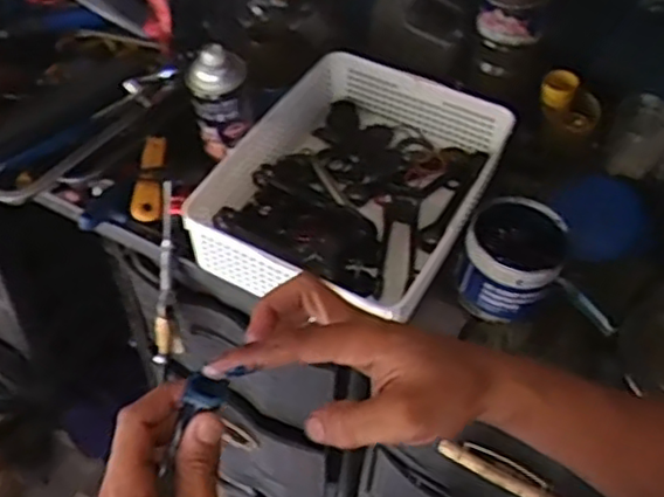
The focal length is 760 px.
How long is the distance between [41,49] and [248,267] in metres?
0.414

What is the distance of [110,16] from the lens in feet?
3.002

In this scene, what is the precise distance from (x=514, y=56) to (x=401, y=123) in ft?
0.542

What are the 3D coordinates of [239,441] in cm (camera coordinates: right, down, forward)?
(-12.6, 26.2, 103.9)

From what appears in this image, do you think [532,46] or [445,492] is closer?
[532,46]

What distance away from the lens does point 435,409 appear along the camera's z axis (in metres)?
0.416

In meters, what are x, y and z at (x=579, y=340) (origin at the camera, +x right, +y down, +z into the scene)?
(0.252, 0.094, 0.776)

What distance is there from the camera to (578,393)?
45.6cm

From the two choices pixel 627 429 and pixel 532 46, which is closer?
pixel 627 429

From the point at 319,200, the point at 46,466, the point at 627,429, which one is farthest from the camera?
the point at 46,466

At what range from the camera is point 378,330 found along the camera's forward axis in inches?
17.12

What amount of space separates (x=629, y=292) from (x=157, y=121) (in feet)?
1.912

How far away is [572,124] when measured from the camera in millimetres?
880

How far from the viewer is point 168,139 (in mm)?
951

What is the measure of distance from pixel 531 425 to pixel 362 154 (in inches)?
20.14

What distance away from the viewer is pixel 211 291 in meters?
0.860

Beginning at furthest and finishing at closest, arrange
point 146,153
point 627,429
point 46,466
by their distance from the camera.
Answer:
point 46,466
point 146,153
point 627,429

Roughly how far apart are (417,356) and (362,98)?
574 mm

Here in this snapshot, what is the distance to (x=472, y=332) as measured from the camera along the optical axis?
0.795 m

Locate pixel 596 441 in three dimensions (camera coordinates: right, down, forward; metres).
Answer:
(0.160, 0.117, 0.462)

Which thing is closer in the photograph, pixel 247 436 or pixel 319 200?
pixel 319 200

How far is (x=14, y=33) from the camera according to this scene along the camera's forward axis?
2.956 ft

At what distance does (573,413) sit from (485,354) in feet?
0.217
